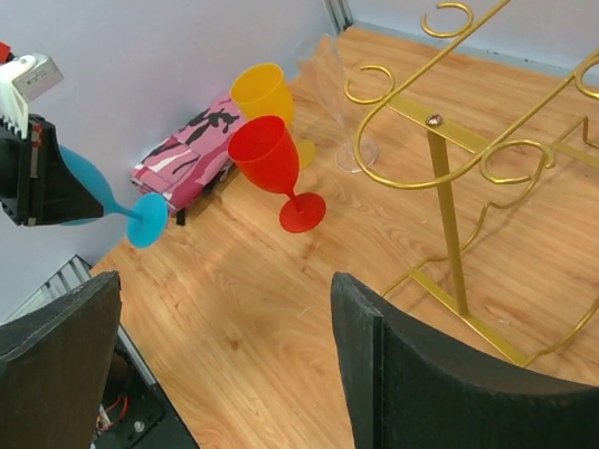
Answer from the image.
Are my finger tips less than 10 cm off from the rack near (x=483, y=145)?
No
